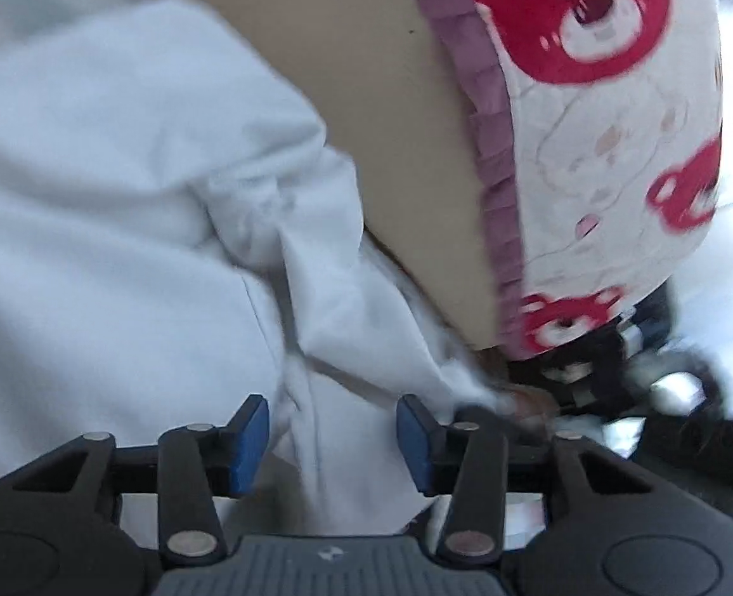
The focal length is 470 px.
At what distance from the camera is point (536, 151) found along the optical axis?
44.5 cm

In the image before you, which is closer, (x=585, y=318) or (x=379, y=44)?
(x=379, y=44)

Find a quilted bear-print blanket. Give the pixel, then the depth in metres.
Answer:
(595,94), 0.404 metres

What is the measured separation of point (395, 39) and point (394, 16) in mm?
21

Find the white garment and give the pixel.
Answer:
[56,221]

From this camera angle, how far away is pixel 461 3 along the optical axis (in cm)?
33.2

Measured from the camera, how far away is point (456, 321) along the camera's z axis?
0.66 meters

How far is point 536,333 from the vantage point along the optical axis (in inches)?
26.89

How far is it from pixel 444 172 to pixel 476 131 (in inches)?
2.28

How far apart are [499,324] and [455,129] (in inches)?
12.87

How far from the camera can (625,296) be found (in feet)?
2.15

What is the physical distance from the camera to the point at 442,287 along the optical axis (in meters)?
0.60

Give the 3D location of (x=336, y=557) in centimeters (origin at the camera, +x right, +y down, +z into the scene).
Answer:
(-0.4, 3.6, 5.9)

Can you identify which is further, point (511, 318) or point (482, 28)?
point (511, 318)

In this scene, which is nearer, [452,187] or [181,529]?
[181,529]

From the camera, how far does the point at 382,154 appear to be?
1.475 feet

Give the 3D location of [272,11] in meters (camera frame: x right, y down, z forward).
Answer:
(-0.071, -0.236, 0.331)

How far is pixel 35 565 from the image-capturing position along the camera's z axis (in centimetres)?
4.6

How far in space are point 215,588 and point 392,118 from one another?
42.4cm
